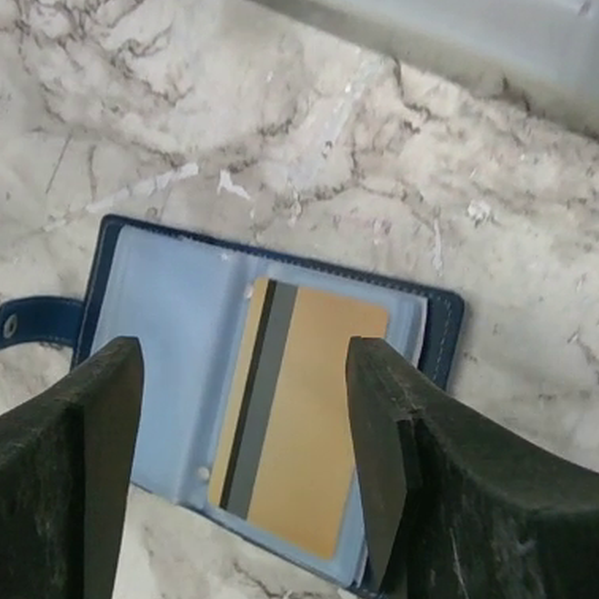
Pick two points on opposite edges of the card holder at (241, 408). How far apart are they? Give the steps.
Actual span ≈ 9.9 cm
Opposite edges: (172, 500), (253, 247)
Apparent span = √((253 − 172)² + (500 − 247)²) = 266 px
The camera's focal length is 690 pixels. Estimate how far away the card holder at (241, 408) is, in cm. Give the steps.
Depth = focal length × actual span ÷ apparent span = 690 × 9.9 ÷ 266 = 25.7 cm
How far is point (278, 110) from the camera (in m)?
0.263
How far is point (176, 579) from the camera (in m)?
0.264
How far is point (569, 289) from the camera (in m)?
0.205
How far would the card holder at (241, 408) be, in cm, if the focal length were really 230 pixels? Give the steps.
Depth = focal length × actual span ÷ apparent span = 230 × 9.9 ÷ 266 = 8.6 cm
